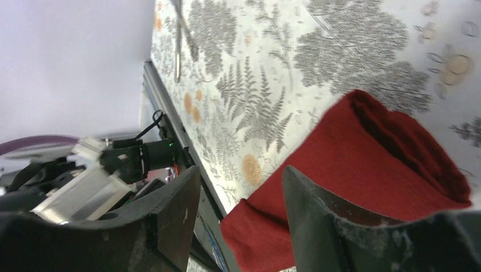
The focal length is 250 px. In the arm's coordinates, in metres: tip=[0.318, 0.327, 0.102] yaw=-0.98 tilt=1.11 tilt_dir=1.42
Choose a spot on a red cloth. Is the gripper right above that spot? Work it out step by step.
Red cloth: at (370, 155)
Where the gripper would land: (325, 149)
Gap right in the image ≈ 0.035 m
Gap up in the image ≈ 0.003 m
Image right, in the arm's axes = (cos(yaw), sin(yaw)) = (cos(-0.98), sin(-0.98)) = (0.557, -0.830)
Image up, in the arm's axes = (-sin(yaw), cos(yaw)) = (0.830, 0.557)
Move = gap right × image right + gap up × image up = 0.035 × (0.557, -0.830) + 0.003 × (0.830, 0.557) = (0.022, -0.027) m
Target = tip + move = (0.318, 0.327) + (0.022, -0.027) = (0.340, 0.300) m
Distance to move = √(0.022² + (-0.027)²) = 0.035 m
Lined up (within 0.02 m)? 0.035 ≥ 0.02, so no
